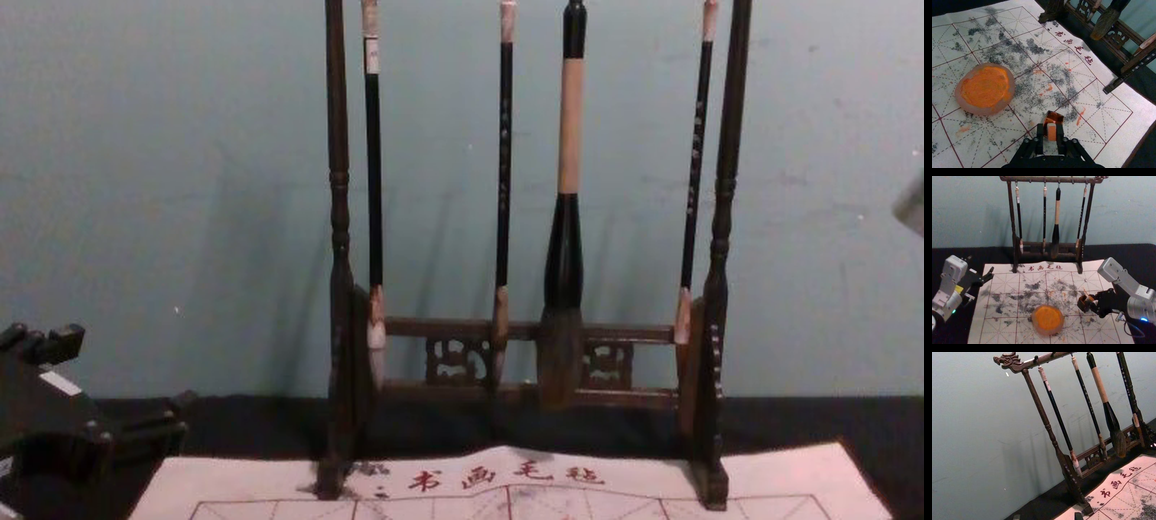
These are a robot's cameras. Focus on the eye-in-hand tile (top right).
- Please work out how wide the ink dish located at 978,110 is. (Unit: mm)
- 102 mm
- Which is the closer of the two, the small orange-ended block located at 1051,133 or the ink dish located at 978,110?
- the small orange-ended block
